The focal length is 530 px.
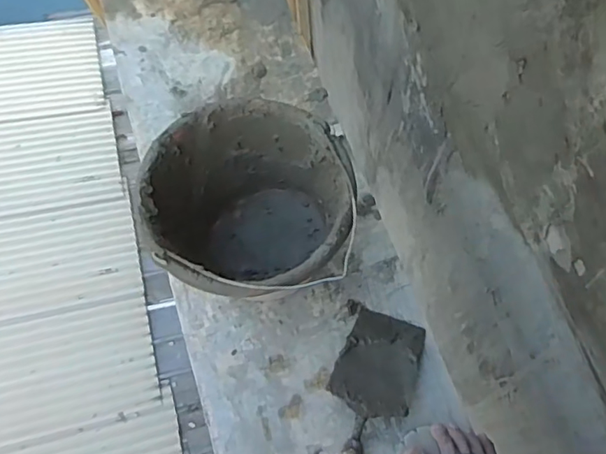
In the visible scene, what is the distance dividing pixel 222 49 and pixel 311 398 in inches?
22.81

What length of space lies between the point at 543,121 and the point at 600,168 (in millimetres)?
104

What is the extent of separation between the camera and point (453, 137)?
0.890 metres

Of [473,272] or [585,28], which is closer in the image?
[585,28]

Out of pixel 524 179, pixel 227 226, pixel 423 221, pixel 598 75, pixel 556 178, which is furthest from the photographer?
pixel 423 221

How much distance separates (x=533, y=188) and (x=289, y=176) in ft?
1.044

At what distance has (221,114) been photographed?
25.75 inches

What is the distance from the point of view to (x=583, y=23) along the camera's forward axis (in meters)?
0.506

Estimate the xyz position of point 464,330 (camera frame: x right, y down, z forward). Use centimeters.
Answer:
(33.5, 21.5, 105.6)

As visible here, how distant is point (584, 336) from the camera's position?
621mm

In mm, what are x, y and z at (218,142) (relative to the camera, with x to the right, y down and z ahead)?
(-102, -102, 675)

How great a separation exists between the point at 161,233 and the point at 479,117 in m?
0.479

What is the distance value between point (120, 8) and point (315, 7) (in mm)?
776

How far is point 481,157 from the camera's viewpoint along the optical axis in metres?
0.803

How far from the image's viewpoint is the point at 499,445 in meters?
0.993

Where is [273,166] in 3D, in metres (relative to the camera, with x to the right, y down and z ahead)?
(-0.037, -0.078, 0.711)

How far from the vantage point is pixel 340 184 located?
0.598 metres

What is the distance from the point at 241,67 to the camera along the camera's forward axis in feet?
2.902

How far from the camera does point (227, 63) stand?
888 millimetres

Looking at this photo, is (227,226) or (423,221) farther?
(423,221)

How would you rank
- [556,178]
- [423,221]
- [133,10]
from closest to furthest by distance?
[556,178], [133,10], [423,221]

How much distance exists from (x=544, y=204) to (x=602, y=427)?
0.989 feet

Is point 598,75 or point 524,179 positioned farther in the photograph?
point 524,179
